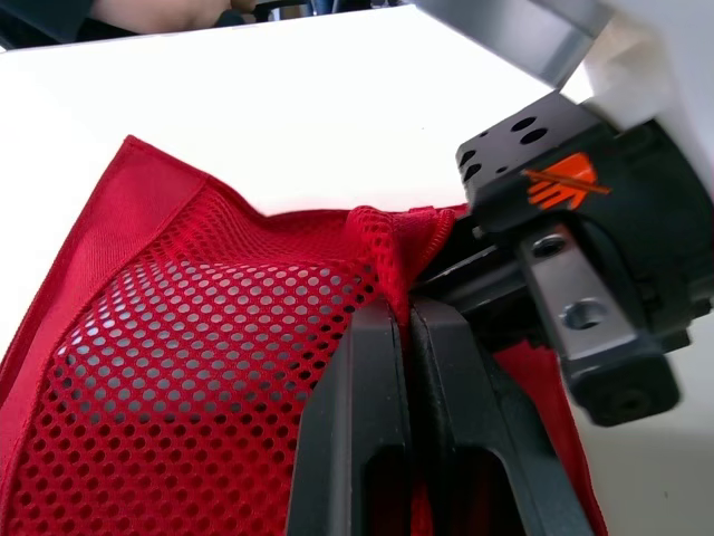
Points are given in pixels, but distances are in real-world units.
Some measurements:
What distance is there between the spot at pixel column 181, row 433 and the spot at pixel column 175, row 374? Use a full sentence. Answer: A string stretched from the spot at pixel column 181, row 433 to the spot at pixel column 175, row 374 would measure 14 millimetres.
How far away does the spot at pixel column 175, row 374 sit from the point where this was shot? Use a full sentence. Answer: The range from the camera to the spot at pixel column 175, row 374 is 108 millimetres.
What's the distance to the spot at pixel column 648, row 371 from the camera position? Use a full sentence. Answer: In this image, the depth of the spot at pixel column 648, row 371 is roughly 70 millimetres.
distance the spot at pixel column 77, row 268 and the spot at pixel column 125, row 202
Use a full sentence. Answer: Measured point to point, the spot at pixel column 77, row 268 and the spot at pixel column 125, row 202 are 32 millimetres apart.
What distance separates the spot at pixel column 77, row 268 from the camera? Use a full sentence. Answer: Measured from the camera, the spot at pixel column 77, row 268 is 159 millimetres away.
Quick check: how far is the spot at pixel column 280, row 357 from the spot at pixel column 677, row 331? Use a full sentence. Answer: Measured in 3D, the distance from the spot at pixel column 280, row 357 to the spot at pixel column 677, row 331 is 89 millimetres.
